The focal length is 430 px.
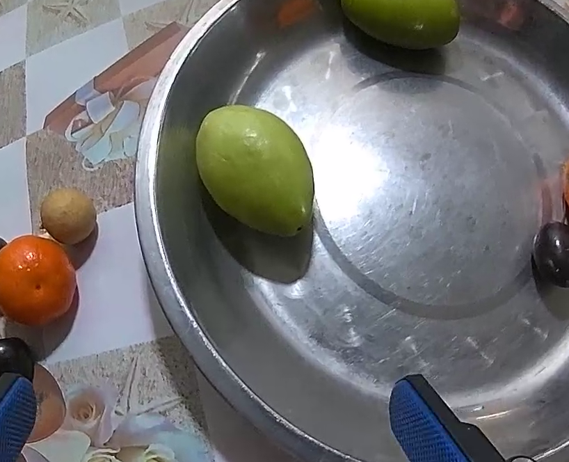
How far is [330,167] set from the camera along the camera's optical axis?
0.580 ft

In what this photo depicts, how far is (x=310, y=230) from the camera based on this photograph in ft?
0.55

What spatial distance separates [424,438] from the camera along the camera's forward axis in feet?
0.29

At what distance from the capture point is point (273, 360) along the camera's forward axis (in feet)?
0.46

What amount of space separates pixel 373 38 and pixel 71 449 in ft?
0.77

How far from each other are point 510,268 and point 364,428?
0.09 metres

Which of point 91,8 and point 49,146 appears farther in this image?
point 91,8

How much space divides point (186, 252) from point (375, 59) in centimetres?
13.0

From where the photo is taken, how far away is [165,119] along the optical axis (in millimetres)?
153

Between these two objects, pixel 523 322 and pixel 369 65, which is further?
pixel 369 65

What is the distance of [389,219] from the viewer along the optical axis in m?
0.17

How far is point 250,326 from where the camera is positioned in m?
0.15

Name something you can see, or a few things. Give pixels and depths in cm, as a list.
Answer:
- plum (559, 253): 14.1 cm
- steel bowl (476, 404): 14.1 cm

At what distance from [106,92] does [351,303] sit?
156 mm

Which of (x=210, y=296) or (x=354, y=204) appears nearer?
(x=210, y=296)

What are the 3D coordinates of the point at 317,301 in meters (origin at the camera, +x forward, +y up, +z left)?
(0.160, -0.026, -0.013)

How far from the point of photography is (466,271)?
0.526ft

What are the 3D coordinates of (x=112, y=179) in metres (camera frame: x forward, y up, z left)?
(0.182, 0.024, 0.078)
